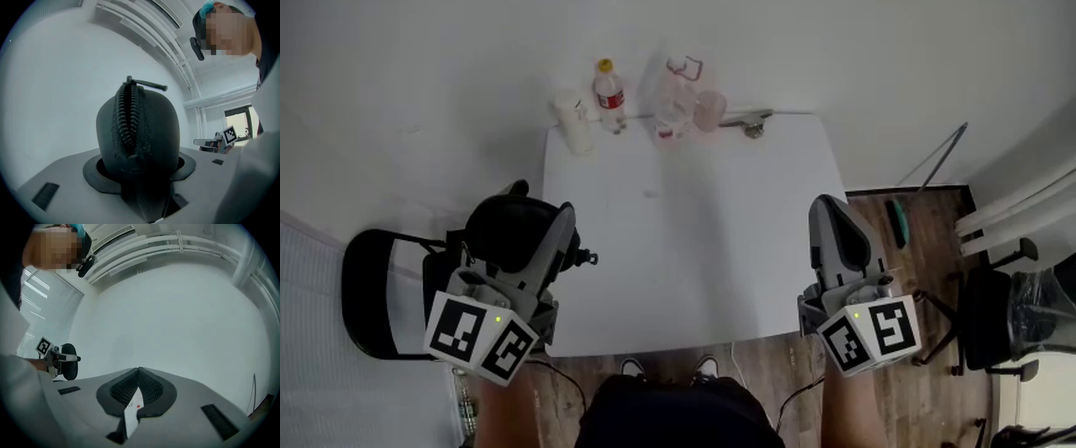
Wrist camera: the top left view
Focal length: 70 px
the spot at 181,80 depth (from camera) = 204 cm
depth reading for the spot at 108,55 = 53 cm
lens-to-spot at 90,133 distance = 35 cm
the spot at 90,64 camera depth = 41 cm
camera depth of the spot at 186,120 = 167 cm
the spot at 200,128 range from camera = 143 cm
